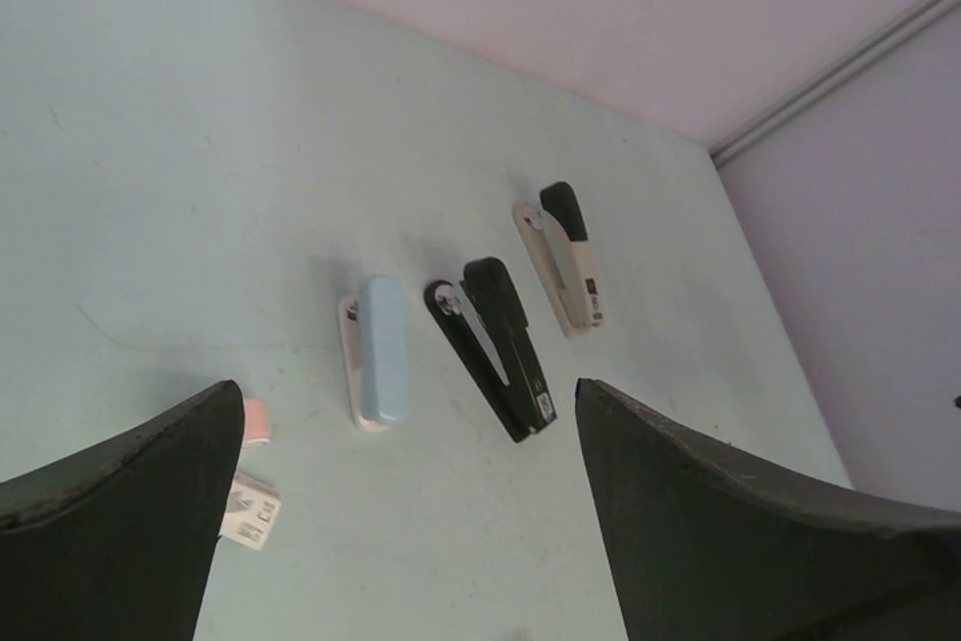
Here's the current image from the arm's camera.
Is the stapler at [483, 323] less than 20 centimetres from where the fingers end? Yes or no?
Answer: no
